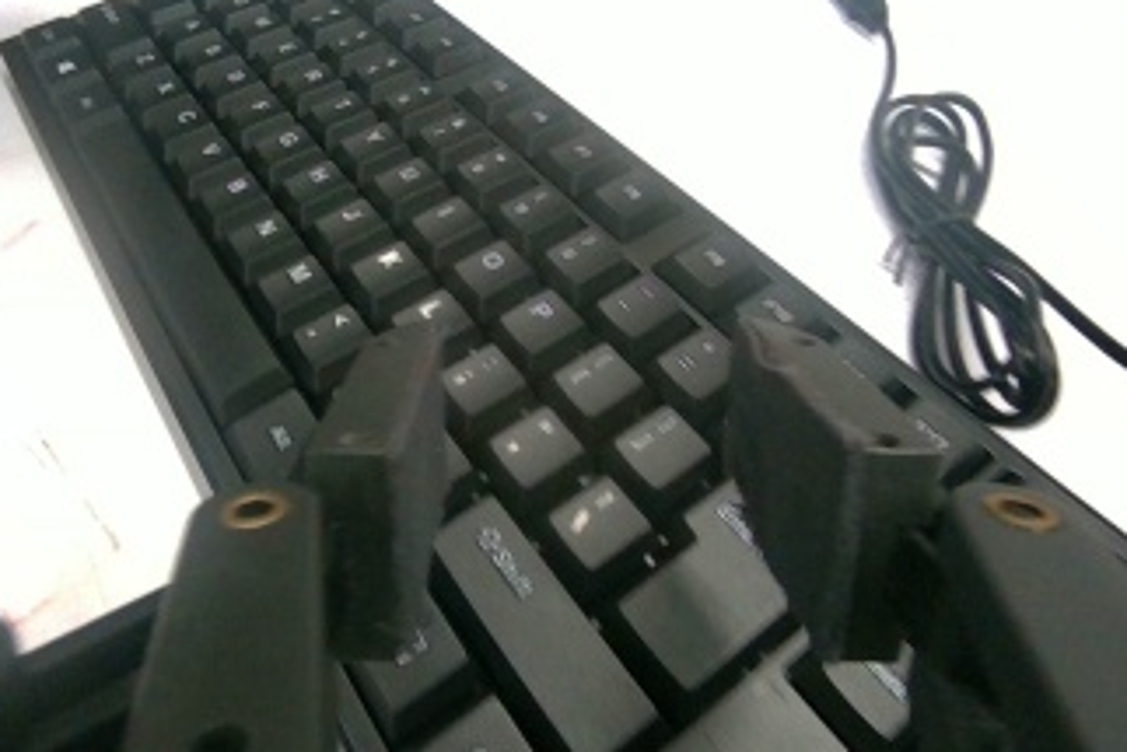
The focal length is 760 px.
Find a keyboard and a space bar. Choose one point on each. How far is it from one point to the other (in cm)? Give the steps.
Keyboard: at (337, 183), depth ≈ 19.2 cm
Space bar: at (236, 369), depth ≈ 15.9 cm
Gap in the image plane ≈ 4.7 cm
Depth gap = 19.2 - 15.9 = 3.3 cm
Distance = √(gap in the image plane² + depth gap²) = √(4.7² + 3.3²) = 5.7 cm
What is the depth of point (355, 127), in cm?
20.9
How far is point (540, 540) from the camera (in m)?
0.137
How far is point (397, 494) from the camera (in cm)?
7.4
